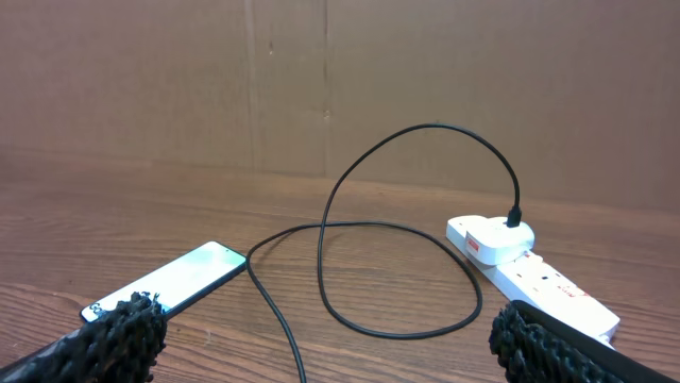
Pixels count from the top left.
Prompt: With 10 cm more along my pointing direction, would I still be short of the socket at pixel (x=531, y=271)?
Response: Yes

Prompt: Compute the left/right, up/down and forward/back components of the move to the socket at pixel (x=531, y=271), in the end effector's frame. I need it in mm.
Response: Move the gripper 205 mm to the right, 158 mm down and 223 mm forward.

